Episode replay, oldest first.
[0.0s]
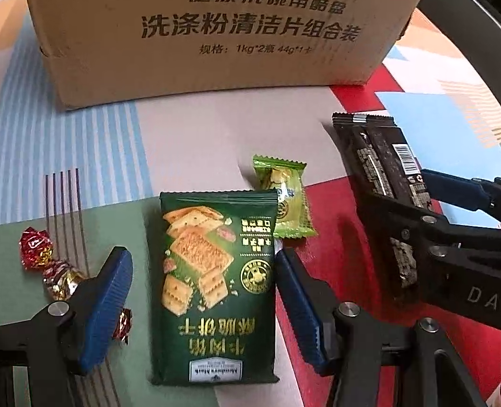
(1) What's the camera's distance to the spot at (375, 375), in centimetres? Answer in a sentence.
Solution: The distance from the camera to the spot at (375, 375) comes out to 5.7 cm.
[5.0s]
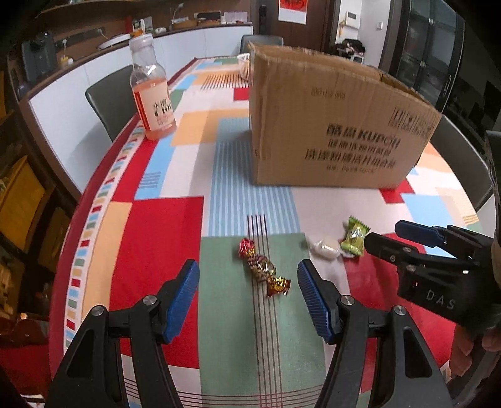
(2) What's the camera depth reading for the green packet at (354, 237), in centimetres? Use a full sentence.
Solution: The distance between the lens and the green packet at (354, 237) is 18.2 cm.
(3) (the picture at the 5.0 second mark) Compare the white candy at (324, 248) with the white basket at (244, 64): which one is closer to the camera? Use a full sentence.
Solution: Between the white candy at (324, 248) and the white basket at (244, 64), the one closer to the camera is the white candy.
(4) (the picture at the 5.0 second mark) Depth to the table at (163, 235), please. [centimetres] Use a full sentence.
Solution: The camera sees the table at (163, 235) at a depth of 19.5 cm.
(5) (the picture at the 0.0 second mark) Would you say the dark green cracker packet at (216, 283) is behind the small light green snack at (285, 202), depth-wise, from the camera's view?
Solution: no
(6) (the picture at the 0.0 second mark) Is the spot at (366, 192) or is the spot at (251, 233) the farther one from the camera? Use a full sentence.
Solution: Checking the spot at (366, 192) against the spot at (251, 233), the farther from the camera turns out to be the spot at (366, 192).
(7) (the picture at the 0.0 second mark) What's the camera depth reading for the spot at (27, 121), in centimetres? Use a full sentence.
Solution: From where the picture was taken, the spot at (27, 121) is about 13.4 cm away.
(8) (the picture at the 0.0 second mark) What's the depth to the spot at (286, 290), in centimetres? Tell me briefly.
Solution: The spot at (286, 290) sits 10.5 cm from the camera.
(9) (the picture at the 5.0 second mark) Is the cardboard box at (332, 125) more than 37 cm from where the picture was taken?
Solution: no
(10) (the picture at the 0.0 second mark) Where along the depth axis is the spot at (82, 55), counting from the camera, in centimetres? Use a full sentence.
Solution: Looking through the camera, the spot at (82, 55) is about 11.0 cm away.
